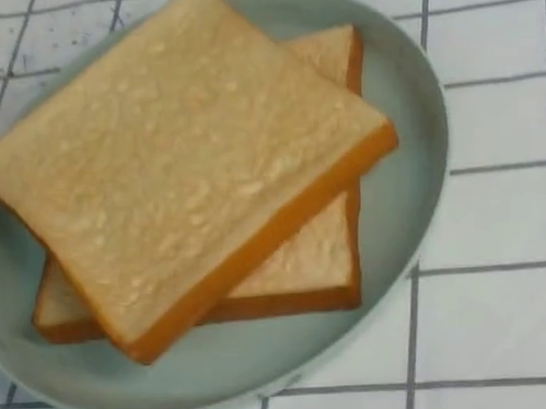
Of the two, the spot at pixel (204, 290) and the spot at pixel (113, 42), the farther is the spot at pixel (113, 42).
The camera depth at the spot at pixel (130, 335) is 30.7 cm.
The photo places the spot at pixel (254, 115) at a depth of 34.3 cm.
